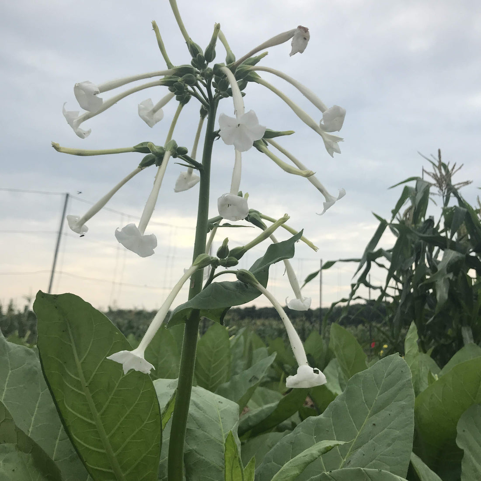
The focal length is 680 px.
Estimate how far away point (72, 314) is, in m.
0.410
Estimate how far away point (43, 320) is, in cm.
40.7
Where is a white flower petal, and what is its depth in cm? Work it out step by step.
Pixel: (131, 361)
Endpoints: (107, 356), (154, 368)
Size in pixels = √((154 - 107)² + (368 - 356)²) = 49 px
Actual size ≈ 2.9 cm
Distance = focal length · actual size / size in pixels = 680 · 2.9 / 49 = 40.2 cm
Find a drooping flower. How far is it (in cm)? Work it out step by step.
Pixel: (241, 130)
Endpoints: (220, 129), (265, 131)
Size in pixels = √((265 - 220)² + (131 - 129)²) = 45 px
Actual size ≈ 2.9 cm
Distance = focal length · actual size / size in pixels = 680 · 2.9 / 45 = 43.8 cm
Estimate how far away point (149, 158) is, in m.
0.481
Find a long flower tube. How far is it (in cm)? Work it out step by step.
Pixel: (294, 338)
Endpoints: (248, 270), (314, 385)
Size in pixels = √((314 - 248)² + (385 - 270)²) = 133 px
Actual size ≈ 8.7 cm
Distance = focal length · actual size / size in pixels = 680 · 8.7 / 133 = 44.5 cm
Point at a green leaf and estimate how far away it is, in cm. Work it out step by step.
Pixel: (235, 289)
Endpoints: (168, 326), (302, 233)
Size in pixels = √((302 - 168)² + (326 - 233)²) = 163 px
Actual size ≈ 10.2 cm
Distance = focal length · actual size / size in pixels = 680 · 10.2 / 163 = 42.6 cm
